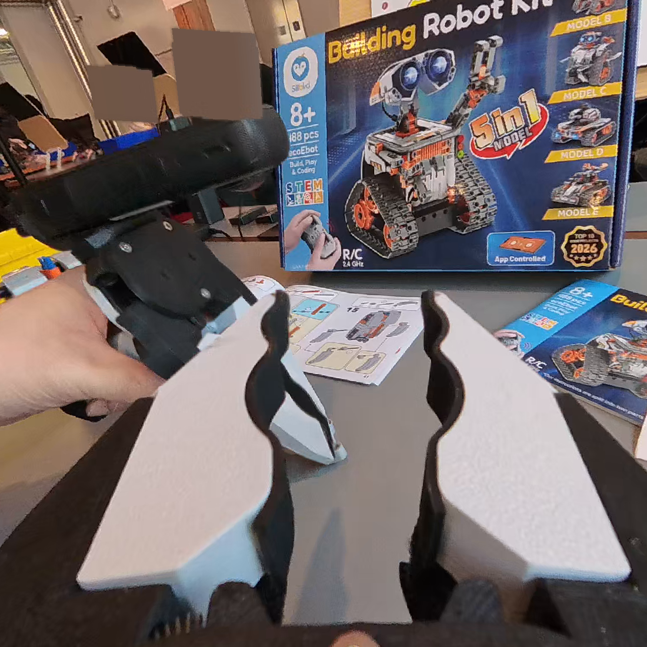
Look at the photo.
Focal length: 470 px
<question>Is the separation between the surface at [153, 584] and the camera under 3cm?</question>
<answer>Nope</answer>
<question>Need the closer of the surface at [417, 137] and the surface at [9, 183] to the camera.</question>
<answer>The surface at [417, 137]</answer>
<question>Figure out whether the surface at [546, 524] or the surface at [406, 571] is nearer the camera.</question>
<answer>The surface at [546, 524]</answer>
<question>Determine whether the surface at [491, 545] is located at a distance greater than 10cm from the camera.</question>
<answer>Nope</answer>
